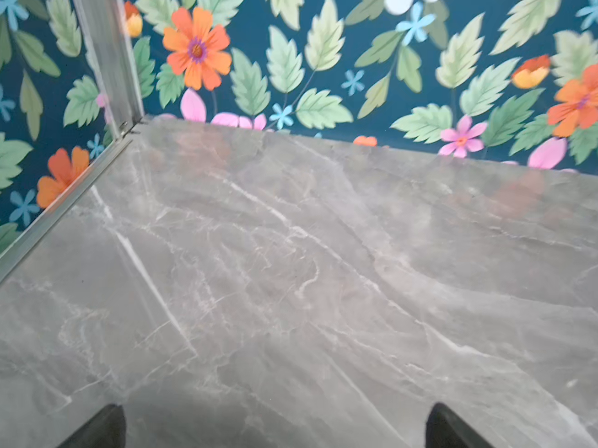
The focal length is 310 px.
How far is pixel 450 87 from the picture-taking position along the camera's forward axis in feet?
1.357

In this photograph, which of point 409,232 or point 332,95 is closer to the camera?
point 409,232

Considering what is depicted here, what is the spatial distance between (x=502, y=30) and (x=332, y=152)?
0.223m

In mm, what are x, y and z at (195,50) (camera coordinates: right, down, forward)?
(-136, -209, 403)

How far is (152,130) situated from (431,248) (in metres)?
0.359

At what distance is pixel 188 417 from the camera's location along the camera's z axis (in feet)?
0.512

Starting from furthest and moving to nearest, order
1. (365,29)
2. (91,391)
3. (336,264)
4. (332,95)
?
1. (332,95)
2. (365,29)
3. (336,264)
4. (91,391)

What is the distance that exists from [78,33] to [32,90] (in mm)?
91

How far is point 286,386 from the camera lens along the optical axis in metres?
0.176

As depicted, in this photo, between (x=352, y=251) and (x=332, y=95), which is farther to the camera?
(x=332, y=95)

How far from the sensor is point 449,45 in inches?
15.37

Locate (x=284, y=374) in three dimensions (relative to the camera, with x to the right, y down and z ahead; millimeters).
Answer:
(-9, 87, 181)

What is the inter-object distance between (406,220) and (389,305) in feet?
0.360

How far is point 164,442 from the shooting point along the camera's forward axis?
0.478ft

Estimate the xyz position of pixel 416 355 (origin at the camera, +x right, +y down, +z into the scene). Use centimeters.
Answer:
(7.7, 8.3, 20.4)

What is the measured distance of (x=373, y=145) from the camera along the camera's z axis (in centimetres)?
45.6

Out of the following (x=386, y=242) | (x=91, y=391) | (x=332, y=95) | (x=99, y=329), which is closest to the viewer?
(x=91, y=391)

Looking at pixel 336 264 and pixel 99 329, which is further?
pixel 336 264

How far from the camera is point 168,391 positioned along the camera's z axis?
164mm

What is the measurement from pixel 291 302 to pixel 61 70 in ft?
1.156

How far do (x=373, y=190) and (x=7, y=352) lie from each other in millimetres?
332

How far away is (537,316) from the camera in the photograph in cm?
24.5

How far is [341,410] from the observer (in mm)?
171
